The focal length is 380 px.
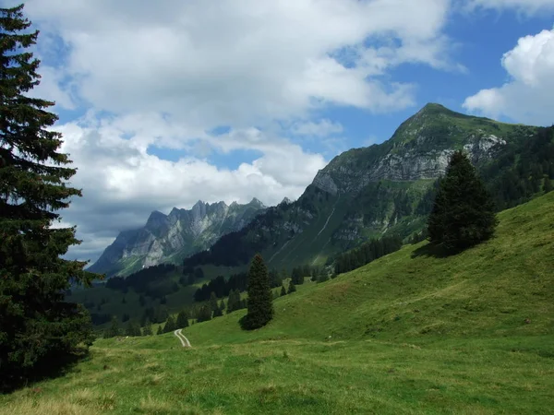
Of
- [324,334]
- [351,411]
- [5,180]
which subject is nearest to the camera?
[351,411]

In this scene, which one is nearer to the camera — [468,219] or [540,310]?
[540,310]

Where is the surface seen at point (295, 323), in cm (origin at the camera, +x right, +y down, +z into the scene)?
(327, 2105, 6938)

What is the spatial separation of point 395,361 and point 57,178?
80.9 feet

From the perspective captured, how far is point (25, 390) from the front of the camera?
18.7 m

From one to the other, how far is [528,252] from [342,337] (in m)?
24.6

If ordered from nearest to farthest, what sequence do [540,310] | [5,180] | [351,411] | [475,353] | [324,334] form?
[351,411], [5,180], [475,353], [540,310], [324,334]

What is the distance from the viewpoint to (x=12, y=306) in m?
18.6

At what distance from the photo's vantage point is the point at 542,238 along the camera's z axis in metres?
47.0

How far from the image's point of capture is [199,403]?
44.9 feet

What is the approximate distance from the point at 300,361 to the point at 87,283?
13.3m

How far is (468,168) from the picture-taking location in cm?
6488

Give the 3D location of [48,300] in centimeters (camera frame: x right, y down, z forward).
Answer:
(-1345, 546, 2247)

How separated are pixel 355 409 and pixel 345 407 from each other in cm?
32

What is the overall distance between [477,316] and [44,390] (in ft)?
118

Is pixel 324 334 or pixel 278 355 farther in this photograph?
pixel 324 334

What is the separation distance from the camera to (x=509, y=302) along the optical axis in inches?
1475

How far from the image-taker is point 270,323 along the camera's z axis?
74.9 meters

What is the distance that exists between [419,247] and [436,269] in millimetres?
18373

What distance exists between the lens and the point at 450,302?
138 feet

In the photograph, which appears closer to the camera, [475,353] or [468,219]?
[475,353]

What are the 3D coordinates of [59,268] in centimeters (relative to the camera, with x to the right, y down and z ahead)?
(-1220, 344, 2142)

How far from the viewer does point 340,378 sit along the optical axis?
19.4m
